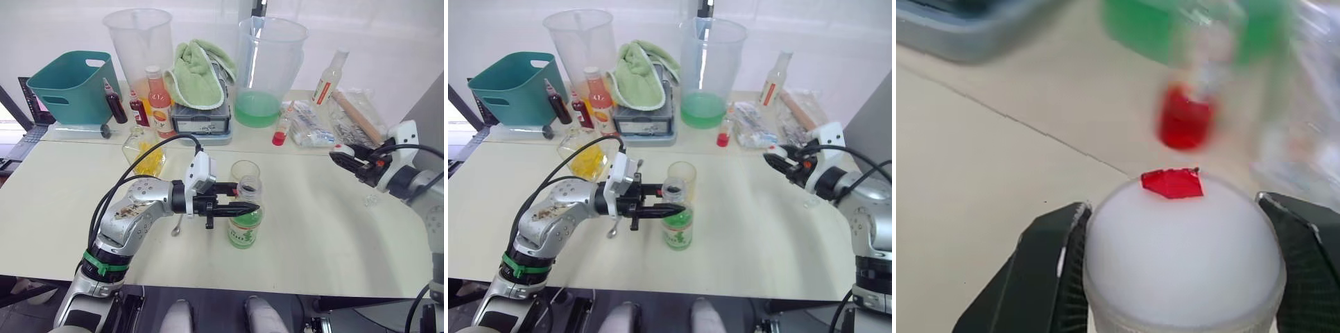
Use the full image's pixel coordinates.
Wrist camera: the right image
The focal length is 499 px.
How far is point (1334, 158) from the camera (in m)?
0.267
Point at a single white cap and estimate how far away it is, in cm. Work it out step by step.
Position in the image: (1183, 279)
Endpoints: (1084, 281), (1286, 281)
Size in the image = 1286 - 1084 = 202 px
True size: about 3.4 cm
Depth = focal length * true size / size in the image = 499 * 3.4 / 202 = 8.4 cm
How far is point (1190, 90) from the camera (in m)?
0.294
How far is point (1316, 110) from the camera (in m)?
0.304
